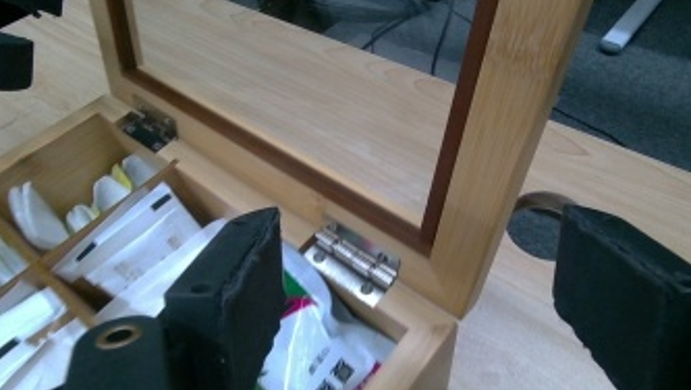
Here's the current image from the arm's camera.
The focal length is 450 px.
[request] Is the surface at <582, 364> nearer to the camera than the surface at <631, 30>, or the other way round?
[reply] The surface at <582, 364>.
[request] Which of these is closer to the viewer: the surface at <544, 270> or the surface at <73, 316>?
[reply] The surface at <73, 316>.
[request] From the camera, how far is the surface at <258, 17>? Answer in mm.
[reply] 444 mm.
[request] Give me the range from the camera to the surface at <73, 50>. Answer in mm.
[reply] 443 mm.
